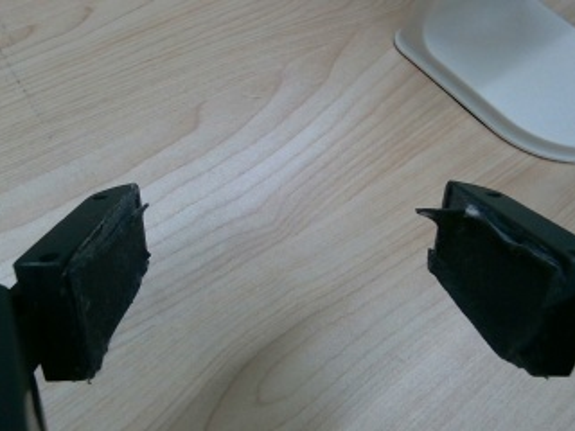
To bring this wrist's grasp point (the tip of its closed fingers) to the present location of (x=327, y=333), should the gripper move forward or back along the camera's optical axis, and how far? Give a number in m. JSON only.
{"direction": "forward", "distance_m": 0.048}

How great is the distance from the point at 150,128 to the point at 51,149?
0.05 meters

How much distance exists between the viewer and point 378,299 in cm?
16.5

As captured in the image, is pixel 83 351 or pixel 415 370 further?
pixel 415 370

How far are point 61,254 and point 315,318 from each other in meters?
0.11

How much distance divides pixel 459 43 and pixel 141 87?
7.08 inches

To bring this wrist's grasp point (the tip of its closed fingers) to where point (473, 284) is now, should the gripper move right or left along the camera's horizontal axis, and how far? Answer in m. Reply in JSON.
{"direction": "right", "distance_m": 0.045}

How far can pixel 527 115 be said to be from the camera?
21.1 centimetres

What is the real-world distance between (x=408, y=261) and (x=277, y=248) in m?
0.06

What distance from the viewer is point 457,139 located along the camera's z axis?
212mm

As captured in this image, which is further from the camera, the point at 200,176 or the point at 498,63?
the point at 498,63

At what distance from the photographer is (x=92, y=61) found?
0.20 meters

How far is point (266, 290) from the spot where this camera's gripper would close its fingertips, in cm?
6.3

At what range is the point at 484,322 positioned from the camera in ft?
0.29

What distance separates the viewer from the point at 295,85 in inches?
8.44

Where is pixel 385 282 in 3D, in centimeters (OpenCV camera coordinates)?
(4.1, 2.9, 16.9)

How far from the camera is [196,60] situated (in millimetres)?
213

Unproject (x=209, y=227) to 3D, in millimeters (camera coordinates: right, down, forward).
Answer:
(-34, 5, 169)

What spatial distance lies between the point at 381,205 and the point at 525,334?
0.11 m

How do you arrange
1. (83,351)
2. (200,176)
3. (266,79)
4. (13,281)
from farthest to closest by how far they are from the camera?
(266,79), (200,176), (13,281), (83,351)

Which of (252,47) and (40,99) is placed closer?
(40,99)

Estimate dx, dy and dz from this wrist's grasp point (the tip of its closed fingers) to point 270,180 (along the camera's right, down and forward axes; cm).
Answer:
(-0.7, -1.2, 7.6)

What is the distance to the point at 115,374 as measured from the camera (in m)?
0.14

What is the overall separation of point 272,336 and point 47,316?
0.315 feet

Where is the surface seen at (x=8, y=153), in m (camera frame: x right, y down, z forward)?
(-0.128, -0.029, 0.171)

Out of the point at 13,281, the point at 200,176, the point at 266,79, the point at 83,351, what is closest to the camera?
the point at 83,351

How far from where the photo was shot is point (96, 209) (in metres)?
0.09
